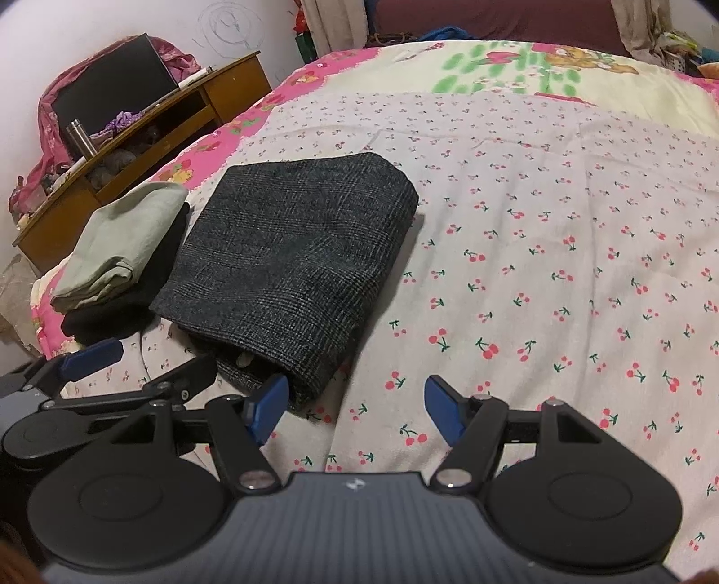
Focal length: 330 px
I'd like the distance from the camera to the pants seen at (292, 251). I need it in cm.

27 cm

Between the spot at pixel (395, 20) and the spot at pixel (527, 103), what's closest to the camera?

The spot at pixel (527, 103)

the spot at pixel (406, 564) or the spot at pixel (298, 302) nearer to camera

The spot at pixel (406, 564)

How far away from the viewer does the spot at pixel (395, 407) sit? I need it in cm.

22 cm

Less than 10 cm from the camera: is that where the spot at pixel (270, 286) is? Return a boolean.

False

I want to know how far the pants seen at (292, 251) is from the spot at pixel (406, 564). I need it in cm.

25 cm

